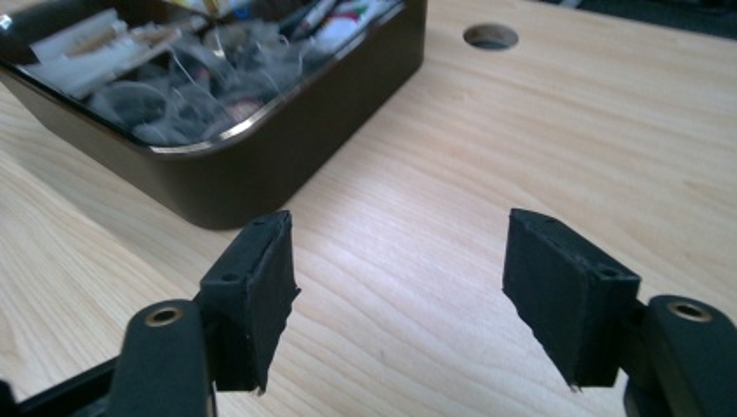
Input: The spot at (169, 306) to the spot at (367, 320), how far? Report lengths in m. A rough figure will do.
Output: The straight-line distance between the spot at (169, 306) and the spot at (367, 320) is 0.13 metres.
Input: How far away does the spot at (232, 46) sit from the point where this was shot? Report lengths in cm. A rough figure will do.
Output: From the lens, the spot at (232, 46) is about 25 centimetres away.
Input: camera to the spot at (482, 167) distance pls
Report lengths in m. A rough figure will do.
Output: The spot at (482, 167) has a depth from the camera of 0.25 metres.
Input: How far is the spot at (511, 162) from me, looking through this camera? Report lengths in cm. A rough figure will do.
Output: The camera is separated from the spot at (511, 162) by 25 centimetres.
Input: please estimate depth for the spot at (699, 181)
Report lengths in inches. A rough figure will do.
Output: The spot at (699, 181) sits 9 inches from the camera.
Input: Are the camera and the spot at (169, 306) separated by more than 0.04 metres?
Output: Yes
